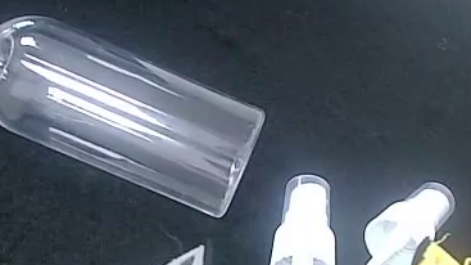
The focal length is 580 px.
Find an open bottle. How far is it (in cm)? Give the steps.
Position in the image: (113, 113)
Endpoints: (66, 154), (112, 46)
Apparent span = sqrt((112 - 66)**2 + (154 - 46)**2) = 117 px
True span ~ 4.4 cm
Depth = focal length * true span / apparent span = 580 * 4.4 / 117 = 21.8 cm
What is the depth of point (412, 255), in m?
0.239
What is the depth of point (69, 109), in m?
0.205
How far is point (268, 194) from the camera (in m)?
0.244
